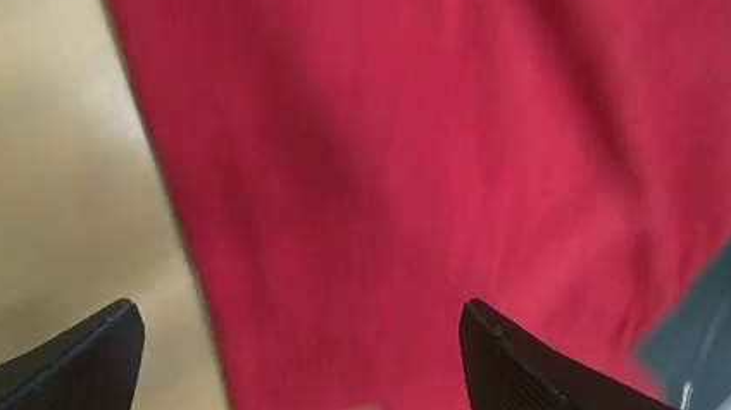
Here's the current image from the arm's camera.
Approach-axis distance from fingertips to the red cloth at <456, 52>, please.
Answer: 9.7 centimeters
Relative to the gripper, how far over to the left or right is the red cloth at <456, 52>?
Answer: 4.8 centimeters to the right
